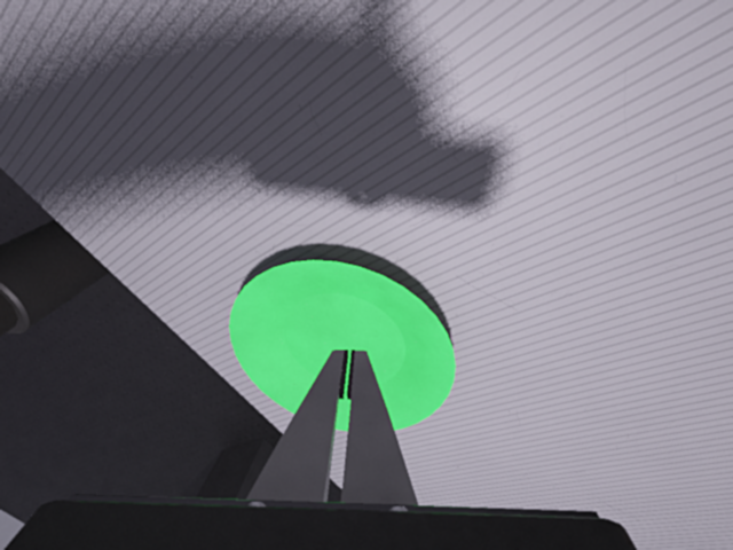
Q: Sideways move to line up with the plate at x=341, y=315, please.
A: Left: 18 millimeters.
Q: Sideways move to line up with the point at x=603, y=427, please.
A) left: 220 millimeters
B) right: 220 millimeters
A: B) right: 220 millimeters
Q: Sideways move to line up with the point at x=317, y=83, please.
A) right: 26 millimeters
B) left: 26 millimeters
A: B) left: 26 millimeters
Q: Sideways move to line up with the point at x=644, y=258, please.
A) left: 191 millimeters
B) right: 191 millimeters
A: B) right: 191 millimeters
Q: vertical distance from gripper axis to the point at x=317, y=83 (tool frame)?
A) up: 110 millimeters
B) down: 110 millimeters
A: A) up: 110 millimeters
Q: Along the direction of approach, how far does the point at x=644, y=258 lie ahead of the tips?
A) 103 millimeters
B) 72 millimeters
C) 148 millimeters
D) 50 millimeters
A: A) 103 millimeters
